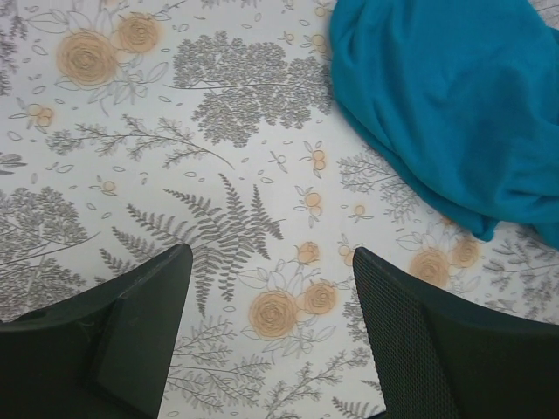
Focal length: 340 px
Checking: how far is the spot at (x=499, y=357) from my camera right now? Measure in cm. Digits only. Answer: 5.3
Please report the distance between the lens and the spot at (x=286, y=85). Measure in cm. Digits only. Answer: 27.7
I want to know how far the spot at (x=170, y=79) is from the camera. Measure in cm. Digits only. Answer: 25.7
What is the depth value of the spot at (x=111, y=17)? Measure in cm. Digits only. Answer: 24.8
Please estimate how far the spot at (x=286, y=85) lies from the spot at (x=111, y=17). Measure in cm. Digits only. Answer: 13.9
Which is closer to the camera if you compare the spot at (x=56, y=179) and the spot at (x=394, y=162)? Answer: spot at (x=56, y=179)
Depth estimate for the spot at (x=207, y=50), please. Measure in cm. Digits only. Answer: 26.3
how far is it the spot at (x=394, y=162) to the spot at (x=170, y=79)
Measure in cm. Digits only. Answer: 19.3
